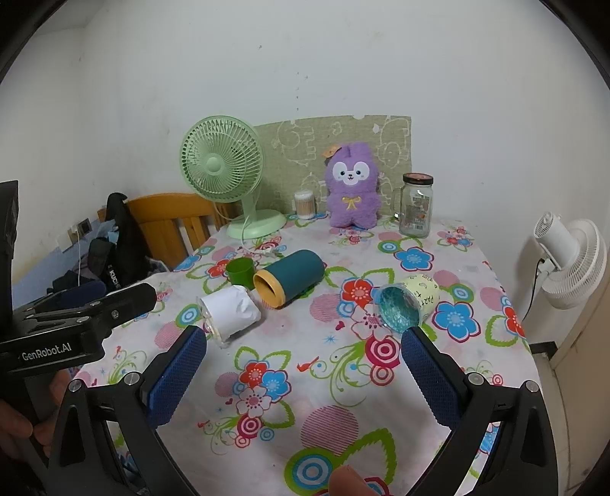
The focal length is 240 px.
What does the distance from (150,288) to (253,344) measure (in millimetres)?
208

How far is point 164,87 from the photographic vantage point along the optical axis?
0.570 m

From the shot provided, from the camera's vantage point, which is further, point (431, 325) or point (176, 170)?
point (176, 170)

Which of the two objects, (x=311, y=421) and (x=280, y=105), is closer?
(x=311, y=421)

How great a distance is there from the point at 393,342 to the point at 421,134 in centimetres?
53.0

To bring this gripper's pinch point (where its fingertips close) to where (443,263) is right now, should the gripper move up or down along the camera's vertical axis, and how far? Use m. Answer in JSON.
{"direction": "up", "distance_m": 0.033}

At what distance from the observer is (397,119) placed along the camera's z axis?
0.499 metres

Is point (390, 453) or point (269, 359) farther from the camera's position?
point (269, 359)

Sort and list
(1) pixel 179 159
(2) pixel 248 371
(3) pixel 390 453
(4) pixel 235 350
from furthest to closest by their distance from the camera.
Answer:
(1) pixel 179 159 > (4) pixel 235 350 > (2) pixel 248 371 > (3) pixel 390 453

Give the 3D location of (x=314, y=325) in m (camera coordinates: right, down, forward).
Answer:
(0.017, 0.092, 0.329)

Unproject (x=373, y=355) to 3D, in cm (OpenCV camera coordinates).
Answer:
(8.8, 11.8, 26.9)

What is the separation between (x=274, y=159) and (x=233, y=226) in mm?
231

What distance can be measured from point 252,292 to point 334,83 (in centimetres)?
56.0

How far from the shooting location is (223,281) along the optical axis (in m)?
0.453

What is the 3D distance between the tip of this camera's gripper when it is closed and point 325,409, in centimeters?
15.4

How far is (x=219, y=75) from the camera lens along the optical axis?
52.8 centimetres

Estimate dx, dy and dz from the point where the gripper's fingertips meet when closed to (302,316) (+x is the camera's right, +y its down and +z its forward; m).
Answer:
(-0.001, 0.047, 0.218)

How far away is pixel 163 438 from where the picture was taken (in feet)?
0.597

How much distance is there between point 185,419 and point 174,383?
0.215 metres

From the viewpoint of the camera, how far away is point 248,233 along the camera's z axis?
61.1cm

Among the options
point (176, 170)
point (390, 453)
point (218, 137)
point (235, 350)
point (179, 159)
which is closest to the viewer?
point (390, 453)

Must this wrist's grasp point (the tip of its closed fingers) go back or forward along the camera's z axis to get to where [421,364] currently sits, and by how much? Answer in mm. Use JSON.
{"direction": "back", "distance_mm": 40}

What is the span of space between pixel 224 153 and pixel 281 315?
0.365 m

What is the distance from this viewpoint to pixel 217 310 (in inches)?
11.33

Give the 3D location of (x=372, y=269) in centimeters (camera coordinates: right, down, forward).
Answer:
(13.0, 1.6, 42.6)

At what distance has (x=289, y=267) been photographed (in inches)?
14.62

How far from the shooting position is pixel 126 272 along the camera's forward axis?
0.813 meters
